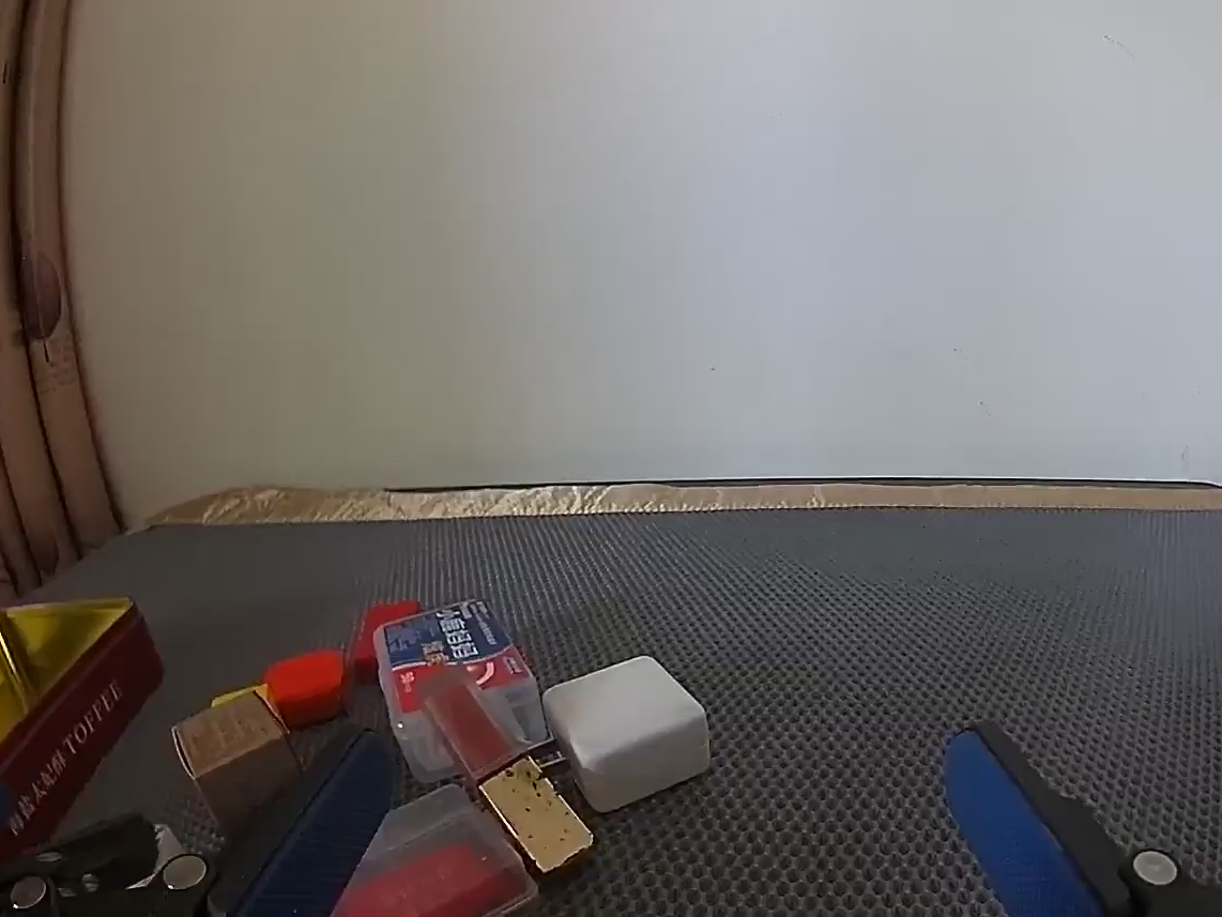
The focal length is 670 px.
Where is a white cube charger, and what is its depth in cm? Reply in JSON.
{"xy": [628, 729], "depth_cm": 26.0}
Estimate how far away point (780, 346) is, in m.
0.588
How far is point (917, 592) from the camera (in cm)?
40.6
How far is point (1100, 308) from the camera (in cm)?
53.0
